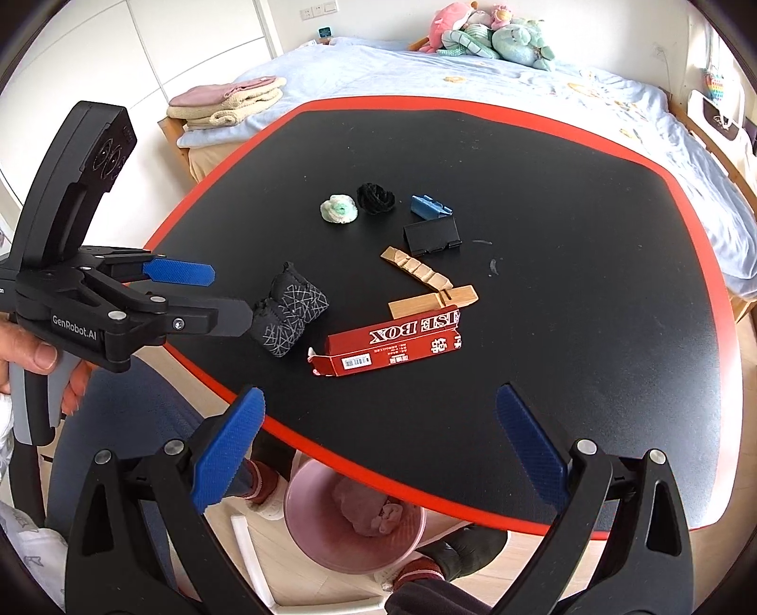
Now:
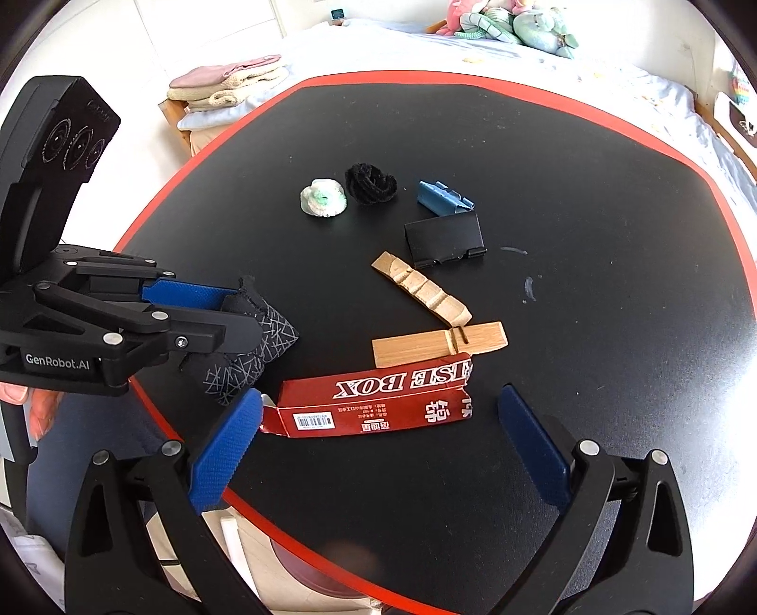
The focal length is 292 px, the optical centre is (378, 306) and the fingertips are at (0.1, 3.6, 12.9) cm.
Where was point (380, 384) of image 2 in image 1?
[401, 330]
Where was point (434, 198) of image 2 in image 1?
[422, 207]
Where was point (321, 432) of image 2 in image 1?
[363, 368]
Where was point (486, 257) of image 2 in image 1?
[461, 247]
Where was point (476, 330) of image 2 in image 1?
[456, 291]
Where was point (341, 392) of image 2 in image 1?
[375, 338]
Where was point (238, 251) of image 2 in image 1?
[273, 249]
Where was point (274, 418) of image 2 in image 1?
[325, 363]
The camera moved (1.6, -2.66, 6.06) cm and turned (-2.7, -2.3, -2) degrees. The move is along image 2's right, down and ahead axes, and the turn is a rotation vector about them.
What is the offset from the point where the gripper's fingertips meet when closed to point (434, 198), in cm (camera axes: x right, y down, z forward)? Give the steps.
Match in image 1: (422, 207)
Lens distortion: small
Without the rotation = (422, 207) rotated by (2.7, 2.3, 2) degrees = (439, 192)
Shift in y = 192 - 198 = -6 px, too small to triangulate
Depth ≈ 16.7 cm
Right of the camera ≈ 3.4 cm
Down from the camera ≈ -6.6 cm
From the fingertips = (right, down, depth) - fingertips = (3.4, -6.6, 16.7) - (0.1, 3.6, 12.9) = (3.3, -10.2, 3.8) cm
Would closing now pinch that exact spot? no
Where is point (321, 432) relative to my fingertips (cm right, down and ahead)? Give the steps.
Match in image 1: (363, 368)
Lens distortion: too large to triangulate
Depth ≈ 11.1 cm
Right of the camera ≈ -2.3 cm
Down from the camera ≈ 5.2 cm
From the fingertips = (right, down, depth) - fingertips = (-2.3, 5.2, 11.1) - (0.1, 3.6, 12.9) = (-2.4, 1.6, -1.8) cm
Would closing now pinch that exact spot? maybe
